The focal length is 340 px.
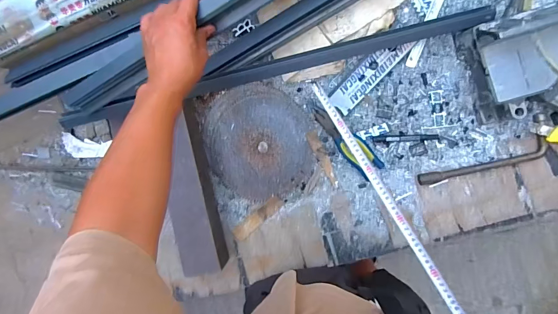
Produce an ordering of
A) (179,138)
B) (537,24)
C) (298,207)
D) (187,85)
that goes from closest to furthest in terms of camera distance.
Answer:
(187,85), (537,24), (179,138), (298,207)

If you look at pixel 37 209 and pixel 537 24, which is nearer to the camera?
pixel 537 24

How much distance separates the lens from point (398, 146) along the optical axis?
0.724m

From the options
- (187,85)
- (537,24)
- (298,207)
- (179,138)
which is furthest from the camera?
(298,207)

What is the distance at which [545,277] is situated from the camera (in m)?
1.410

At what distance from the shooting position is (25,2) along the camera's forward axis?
0.651 m

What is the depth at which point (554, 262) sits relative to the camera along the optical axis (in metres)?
1.399

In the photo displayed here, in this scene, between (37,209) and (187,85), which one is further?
(37,209)

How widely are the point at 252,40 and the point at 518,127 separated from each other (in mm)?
570

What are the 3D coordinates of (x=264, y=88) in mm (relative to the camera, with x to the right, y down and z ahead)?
(-35, -155, 758)

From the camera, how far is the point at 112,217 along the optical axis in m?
0.347

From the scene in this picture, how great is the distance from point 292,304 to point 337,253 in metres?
0.258

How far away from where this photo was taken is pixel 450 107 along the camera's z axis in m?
0.706

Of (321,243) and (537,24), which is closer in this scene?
(537,24)

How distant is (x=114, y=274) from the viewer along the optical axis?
29.6 centimetres

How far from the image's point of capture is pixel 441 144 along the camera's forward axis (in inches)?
28.27

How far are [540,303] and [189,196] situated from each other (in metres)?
1.503

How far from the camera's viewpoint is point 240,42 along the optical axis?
73.5 centimetres

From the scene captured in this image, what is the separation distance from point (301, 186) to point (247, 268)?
0.223 meters

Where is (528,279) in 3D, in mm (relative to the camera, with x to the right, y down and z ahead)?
(977, 479, 1406)

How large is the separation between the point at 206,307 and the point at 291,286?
120.7 cm

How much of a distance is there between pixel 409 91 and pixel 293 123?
0.251 meters

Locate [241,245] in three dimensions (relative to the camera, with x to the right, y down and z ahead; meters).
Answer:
(-0.087, 0.200, 0.772)
